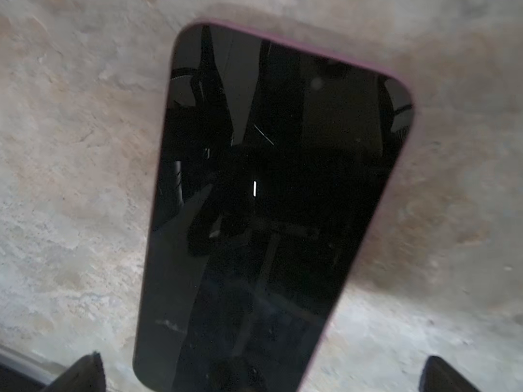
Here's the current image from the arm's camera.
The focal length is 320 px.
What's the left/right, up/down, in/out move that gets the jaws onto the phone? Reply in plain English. In gripper coordinates, the offset from the fingertips to the phone is 8 millimetres to the right, 28 millimetres up and 35 millimetres forward.
